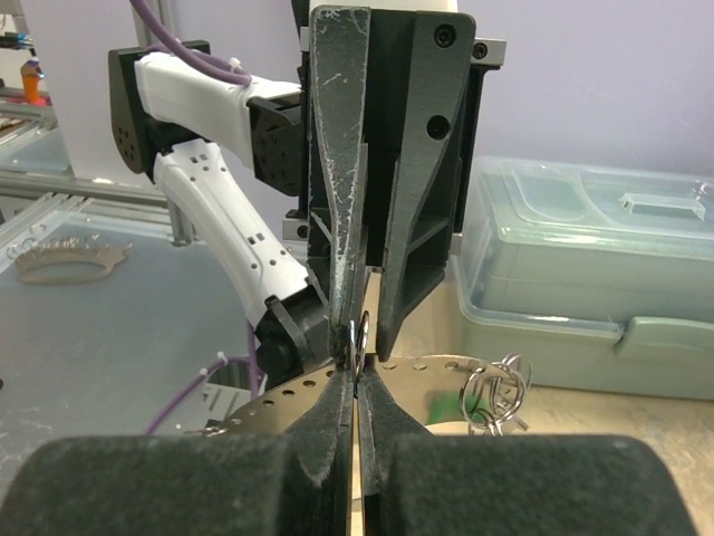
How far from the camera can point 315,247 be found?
0.656 ft

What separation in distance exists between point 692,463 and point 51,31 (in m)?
1.09

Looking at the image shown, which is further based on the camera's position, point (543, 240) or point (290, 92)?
point (543, 240)

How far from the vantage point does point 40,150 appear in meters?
1.10

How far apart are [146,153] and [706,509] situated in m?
0.65

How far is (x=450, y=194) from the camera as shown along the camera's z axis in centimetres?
18.7

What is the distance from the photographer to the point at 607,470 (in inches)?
1.28

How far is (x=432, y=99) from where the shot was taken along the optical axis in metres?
0.16

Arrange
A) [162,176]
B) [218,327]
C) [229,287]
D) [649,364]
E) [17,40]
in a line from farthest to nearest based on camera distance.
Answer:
[17,40] → [229,287] → [218,327] → [649,364] → [162,176]

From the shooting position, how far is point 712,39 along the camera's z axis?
1.746 feet

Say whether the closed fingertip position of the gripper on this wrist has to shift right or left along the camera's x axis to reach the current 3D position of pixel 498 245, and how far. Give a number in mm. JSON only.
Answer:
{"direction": "right", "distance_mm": 139}

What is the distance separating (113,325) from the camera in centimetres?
61.0

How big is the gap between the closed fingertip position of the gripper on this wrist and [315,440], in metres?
0.07

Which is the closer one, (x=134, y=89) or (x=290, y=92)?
(x=290, y=92)

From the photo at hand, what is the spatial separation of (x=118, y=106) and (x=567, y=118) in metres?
0.51

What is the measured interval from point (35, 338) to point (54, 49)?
1.721 feet

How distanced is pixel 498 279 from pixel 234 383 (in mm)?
310

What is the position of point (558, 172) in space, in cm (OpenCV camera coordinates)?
(24.0, -11.3, 57.3)

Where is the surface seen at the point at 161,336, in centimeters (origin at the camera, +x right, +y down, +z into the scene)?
(-24.2, 8.5, 60.0)

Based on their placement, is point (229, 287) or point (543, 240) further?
point (229, 287)

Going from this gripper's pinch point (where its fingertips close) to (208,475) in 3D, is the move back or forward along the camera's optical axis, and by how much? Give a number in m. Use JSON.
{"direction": "back", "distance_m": 0.115}

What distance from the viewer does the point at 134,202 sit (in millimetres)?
865

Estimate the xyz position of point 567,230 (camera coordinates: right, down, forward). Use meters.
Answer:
(0.205, -0.036, 0.468)

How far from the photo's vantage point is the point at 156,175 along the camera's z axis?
0.49 meters

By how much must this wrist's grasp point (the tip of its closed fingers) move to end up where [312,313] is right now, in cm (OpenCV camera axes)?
(-4.0, 1.4, 30.1)

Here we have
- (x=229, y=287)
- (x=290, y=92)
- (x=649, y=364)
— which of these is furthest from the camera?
(x=229, y=287)

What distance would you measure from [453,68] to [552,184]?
1.401ft
